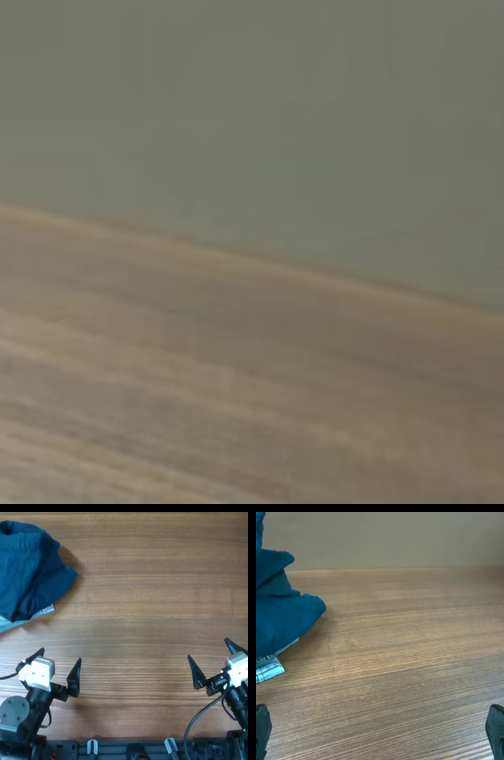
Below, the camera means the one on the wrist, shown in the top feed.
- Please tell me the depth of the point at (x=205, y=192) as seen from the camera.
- 644 mm.
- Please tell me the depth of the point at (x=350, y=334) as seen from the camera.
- 573 mm.
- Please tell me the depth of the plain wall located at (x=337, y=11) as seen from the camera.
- 591 mm.
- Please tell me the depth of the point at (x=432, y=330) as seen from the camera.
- 590 mm.
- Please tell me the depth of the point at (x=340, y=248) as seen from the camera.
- 635 mm.
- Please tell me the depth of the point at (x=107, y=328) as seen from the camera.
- 544 mm.
